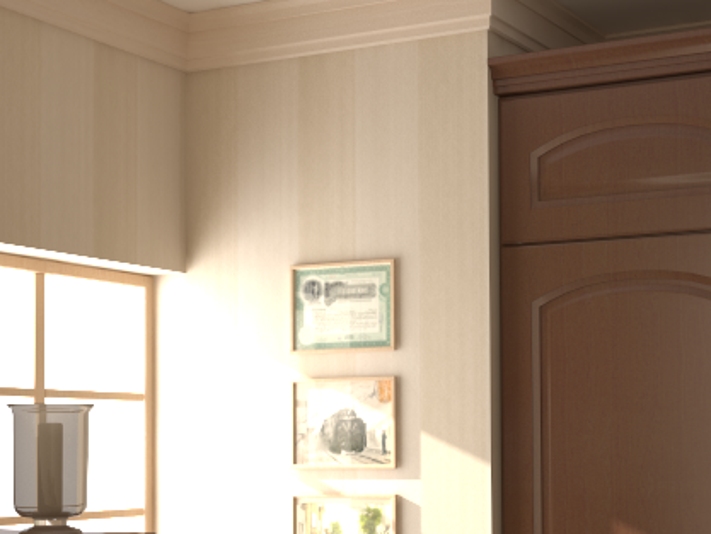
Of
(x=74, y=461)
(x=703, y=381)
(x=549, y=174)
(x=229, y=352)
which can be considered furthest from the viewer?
(x=229, y=352)

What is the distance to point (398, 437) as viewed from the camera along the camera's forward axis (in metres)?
3.25

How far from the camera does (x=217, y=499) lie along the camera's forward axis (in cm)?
347

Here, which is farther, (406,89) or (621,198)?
(406,89)

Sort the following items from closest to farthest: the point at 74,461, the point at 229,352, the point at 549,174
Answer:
the point at 74,461, the point at 549,174, the point at 229,352

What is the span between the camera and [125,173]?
3.40 meters

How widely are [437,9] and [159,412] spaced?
1.13 metres

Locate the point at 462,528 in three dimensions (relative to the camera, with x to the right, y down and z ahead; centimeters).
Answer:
(23, 55, 315)

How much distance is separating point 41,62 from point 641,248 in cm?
129

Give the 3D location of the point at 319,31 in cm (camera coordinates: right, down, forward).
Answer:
(-8, -52, 343)

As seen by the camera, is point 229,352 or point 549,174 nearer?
point 549,174

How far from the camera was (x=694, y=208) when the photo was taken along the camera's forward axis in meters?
3.00

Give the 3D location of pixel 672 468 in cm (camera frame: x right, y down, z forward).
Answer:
(63, 40, 297)

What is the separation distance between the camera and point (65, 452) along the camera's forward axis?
8.24 feet

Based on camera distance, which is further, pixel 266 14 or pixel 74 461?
pixel 266 14

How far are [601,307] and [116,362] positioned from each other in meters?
1.22

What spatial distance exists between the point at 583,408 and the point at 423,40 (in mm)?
874

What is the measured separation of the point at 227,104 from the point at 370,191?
0.44 metres

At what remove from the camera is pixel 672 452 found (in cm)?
298

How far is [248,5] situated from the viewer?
3.50 m

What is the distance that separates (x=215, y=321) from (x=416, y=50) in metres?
0.77

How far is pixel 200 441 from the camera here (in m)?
3.51

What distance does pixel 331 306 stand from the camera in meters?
3.36
